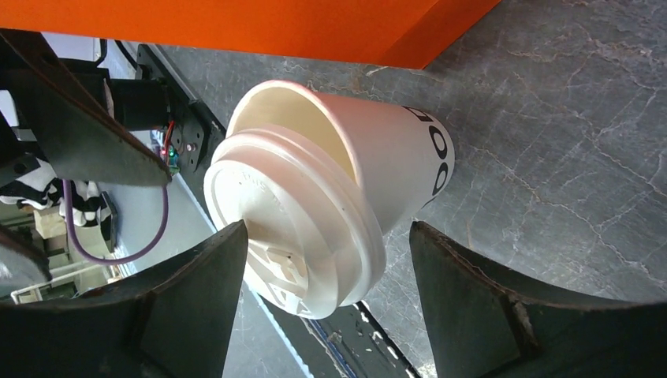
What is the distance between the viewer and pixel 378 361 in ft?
0.923

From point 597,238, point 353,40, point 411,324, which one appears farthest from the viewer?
point 411,324

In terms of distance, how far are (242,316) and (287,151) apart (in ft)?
1.188

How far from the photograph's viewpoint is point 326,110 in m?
0.121

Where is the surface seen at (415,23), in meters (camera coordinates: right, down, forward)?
(0.037, -0.073, 0.151)

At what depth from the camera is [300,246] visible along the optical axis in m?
0.121

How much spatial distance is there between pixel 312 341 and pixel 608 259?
254 millimetres

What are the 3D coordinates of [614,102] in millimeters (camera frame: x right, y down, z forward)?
(125, -39, 151)

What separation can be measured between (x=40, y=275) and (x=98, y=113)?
0.084m

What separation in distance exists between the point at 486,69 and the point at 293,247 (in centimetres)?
14.3

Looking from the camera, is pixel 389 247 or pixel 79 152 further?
pixel 389 247

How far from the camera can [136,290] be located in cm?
7.4

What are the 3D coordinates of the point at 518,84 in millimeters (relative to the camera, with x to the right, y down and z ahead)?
(96, -54, 176)

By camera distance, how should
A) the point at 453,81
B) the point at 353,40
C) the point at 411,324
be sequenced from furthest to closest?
the point at 411,324, the point at 453,81, the point at 353,40

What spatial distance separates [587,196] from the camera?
165 mm

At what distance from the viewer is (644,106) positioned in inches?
5.72

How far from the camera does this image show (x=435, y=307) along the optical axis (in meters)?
0.114

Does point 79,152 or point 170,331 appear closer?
point 170,331

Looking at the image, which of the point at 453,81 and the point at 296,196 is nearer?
the point at 296,196

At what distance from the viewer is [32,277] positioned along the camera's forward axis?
0.385 ft

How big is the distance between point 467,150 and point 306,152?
12.1 cm

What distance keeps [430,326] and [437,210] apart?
109 mm

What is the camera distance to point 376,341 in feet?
0.911
